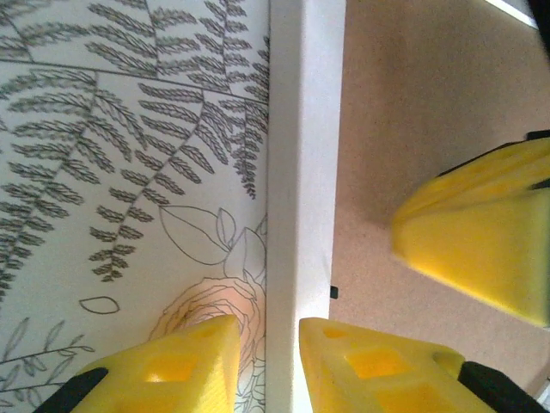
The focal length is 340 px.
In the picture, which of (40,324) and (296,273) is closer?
(40,324)

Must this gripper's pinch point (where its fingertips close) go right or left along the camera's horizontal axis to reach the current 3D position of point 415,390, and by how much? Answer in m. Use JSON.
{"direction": "right", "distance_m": 0.022}

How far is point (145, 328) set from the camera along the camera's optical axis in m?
0.091

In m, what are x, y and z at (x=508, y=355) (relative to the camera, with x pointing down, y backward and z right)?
(0.122, -0.272, 0.189)

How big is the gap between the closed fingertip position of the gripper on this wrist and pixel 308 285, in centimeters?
1.6

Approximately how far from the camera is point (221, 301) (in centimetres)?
10.4

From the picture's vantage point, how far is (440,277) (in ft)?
0.322

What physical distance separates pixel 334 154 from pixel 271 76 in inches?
1.16

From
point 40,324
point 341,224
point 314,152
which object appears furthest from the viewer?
point 341,224

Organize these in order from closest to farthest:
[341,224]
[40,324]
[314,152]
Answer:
[40,324] < [314,152] < [341,224]

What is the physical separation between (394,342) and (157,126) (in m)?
0.075

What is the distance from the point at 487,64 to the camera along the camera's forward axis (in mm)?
182

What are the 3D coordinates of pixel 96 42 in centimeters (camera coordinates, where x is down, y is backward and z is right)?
(-3.6, -7.2, -4.0)

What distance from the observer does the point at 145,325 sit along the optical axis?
0.090 meters

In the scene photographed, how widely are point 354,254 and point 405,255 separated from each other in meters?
0.034

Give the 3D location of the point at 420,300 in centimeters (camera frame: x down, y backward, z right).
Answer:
(4.9, -17.3, 7.4)

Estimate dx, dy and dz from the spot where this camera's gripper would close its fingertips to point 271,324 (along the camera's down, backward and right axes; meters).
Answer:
(0.005, -0.019, -0.004)

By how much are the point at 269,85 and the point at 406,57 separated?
0.227 feet

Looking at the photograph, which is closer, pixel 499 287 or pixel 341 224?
pixel 499 287

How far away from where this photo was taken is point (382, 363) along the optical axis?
7.1cm

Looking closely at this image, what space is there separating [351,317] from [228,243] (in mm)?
72

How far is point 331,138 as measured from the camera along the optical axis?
99 mm

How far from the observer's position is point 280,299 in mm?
107

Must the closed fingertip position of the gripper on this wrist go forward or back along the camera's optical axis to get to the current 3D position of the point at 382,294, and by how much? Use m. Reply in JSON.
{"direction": "forward", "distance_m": 0.059}

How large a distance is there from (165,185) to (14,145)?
0.105ft

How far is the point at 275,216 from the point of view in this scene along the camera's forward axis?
0.343 feet

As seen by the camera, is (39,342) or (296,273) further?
(296,273)
